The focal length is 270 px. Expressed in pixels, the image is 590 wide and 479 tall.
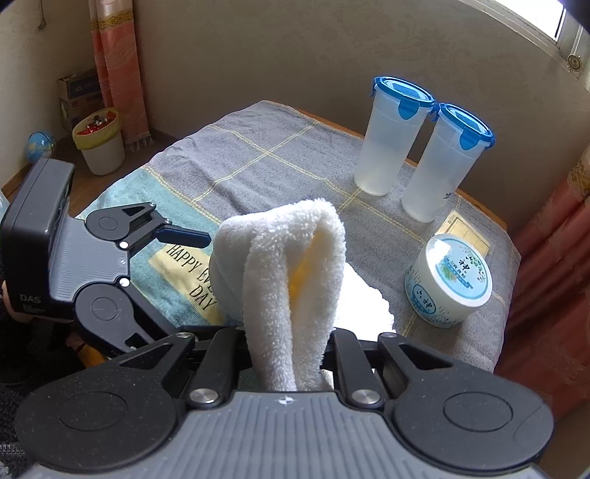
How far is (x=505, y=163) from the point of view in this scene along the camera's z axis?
19.30 inches

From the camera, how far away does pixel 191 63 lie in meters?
0.821

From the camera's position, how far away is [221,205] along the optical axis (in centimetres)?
34.9

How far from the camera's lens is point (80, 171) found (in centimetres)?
114.7

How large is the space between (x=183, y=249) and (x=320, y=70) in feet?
2.058

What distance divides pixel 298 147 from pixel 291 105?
1.372ft

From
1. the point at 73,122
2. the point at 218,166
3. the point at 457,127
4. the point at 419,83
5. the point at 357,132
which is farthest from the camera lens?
the point at 73,122

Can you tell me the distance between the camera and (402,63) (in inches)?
19.44

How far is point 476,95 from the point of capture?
43.8cm

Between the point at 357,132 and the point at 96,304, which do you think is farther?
the point at 357,132

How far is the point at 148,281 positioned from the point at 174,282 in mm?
31

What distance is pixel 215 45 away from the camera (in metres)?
0.719

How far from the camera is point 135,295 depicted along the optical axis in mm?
168

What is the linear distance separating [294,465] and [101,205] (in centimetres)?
40.7

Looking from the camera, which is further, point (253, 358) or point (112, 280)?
point (112, 280)

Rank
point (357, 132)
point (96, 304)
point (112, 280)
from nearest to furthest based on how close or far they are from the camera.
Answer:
point (96, 304) → point (112, 280) → point (357, 132)

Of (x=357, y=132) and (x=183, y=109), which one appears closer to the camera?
(x=357, y=132)

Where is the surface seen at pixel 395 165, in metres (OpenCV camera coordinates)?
(0.152, -0.121, 0.344)

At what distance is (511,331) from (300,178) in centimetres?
77.0

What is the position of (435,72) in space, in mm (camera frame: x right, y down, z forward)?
(347, -419, 463)

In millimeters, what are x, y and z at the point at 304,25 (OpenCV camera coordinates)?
(50, -608, 546)

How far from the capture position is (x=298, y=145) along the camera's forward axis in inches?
17.55

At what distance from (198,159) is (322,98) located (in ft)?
1.564
